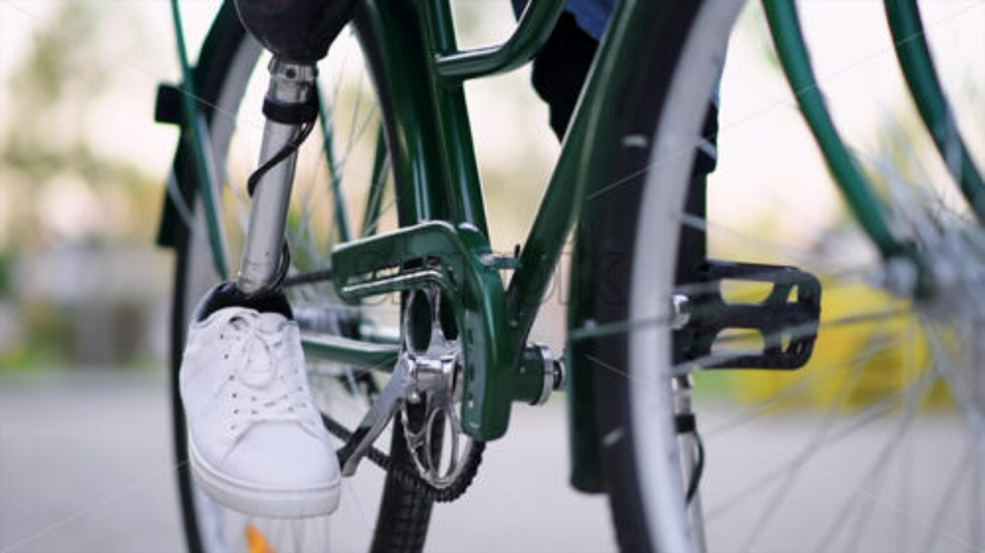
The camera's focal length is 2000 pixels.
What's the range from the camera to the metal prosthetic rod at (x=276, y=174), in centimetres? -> Roughly 151.4 centimetres from the viewpoint.
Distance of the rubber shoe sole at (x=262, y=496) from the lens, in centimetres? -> Close to 147.0 centimetres.
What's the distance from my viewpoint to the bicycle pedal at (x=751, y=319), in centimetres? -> Approximately 135.2 centimetres.
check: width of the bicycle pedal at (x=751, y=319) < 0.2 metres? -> yes
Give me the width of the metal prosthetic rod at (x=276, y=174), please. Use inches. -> The metal prosthetic rod at (x=276, y=174): about 1.0 inches.
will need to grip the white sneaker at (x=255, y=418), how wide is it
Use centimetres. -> I'd say 9.6 centimetres.
